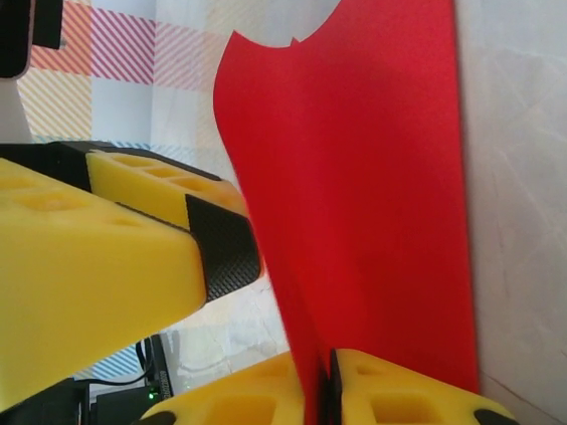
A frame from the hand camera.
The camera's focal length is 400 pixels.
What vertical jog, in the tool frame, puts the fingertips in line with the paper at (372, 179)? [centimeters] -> up 3.6 centimeters
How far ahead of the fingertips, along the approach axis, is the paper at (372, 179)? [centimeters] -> 2.9 centimeters
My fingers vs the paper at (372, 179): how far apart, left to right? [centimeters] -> right 1.3 centimeters
